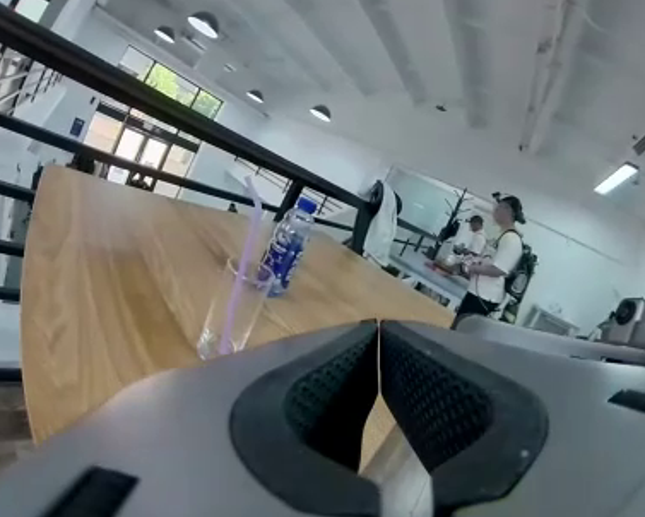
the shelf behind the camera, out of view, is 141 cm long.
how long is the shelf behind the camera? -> the shelf behind the camera is 141 cm long.
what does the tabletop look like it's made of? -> wood
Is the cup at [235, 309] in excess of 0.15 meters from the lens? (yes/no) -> yes
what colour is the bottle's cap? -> blue
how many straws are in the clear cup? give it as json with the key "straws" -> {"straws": 1}
